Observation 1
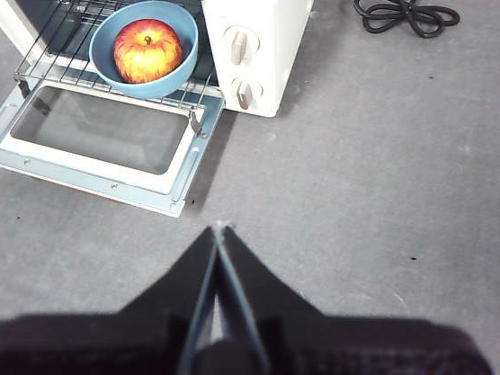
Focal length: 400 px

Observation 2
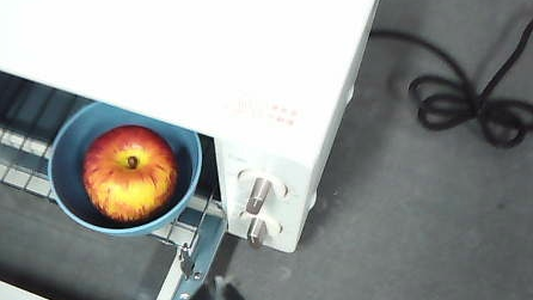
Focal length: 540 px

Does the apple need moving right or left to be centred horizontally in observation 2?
right
